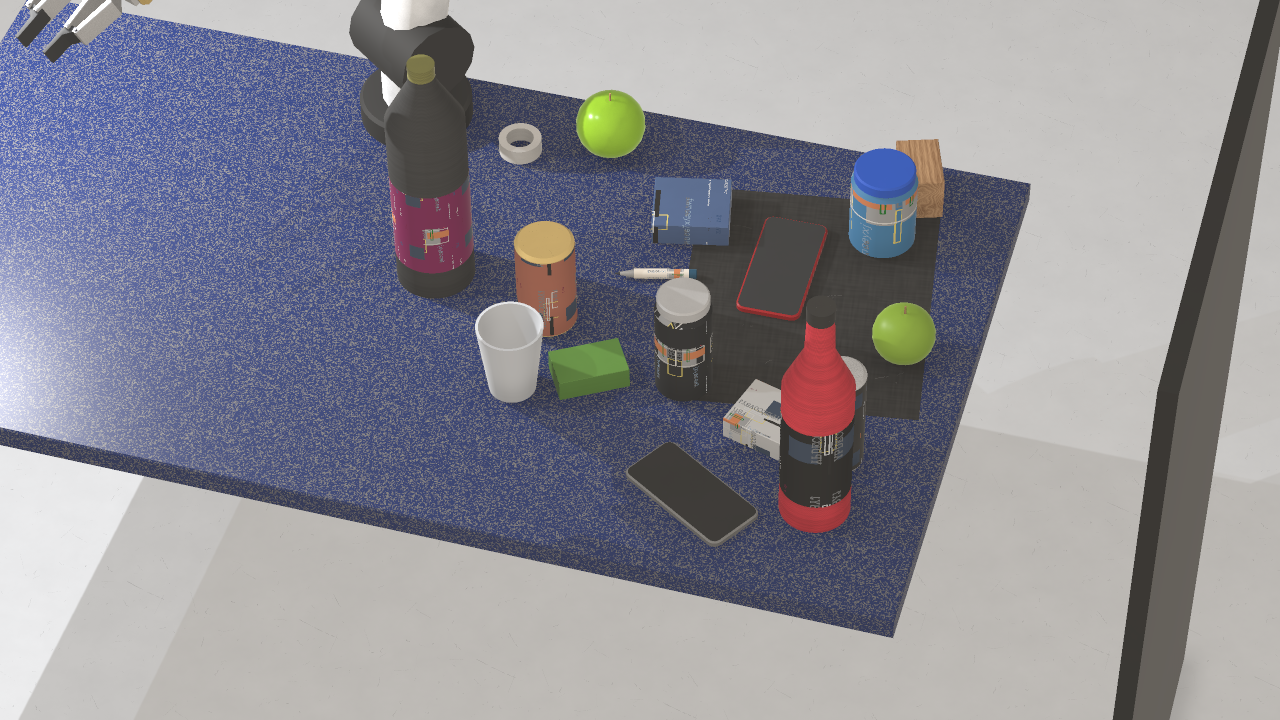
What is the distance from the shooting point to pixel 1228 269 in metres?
3.732

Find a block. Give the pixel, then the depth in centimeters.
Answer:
[589, 368], 386.7 centimeters

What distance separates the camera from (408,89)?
3.797 meters

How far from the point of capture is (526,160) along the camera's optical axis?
162.38 inches

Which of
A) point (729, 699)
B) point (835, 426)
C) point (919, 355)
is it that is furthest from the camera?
point (729, 699)

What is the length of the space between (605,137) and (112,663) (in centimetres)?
107.6

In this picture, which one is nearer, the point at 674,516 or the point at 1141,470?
the point at 674,516

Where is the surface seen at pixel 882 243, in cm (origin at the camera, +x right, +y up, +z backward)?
(27.1, 13.0, -398.9)

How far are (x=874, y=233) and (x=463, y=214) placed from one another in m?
0.461

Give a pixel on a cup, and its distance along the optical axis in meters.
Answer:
(510, 349), 3.796 meters

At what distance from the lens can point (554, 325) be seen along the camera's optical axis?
3920 millimetres

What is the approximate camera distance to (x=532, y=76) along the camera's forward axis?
5.418m

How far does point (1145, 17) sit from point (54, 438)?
225.5 centimetres

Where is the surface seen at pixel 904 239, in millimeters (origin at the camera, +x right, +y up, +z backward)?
(296, 135, -3995)

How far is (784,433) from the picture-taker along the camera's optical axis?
11.994 feet

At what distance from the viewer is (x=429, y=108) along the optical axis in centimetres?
379.9

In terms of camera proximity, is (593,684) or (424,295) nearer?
(424,295)

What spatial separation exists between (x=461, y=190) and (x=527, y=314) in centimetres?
15.9

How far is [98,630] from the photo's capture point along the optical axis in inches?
184.42
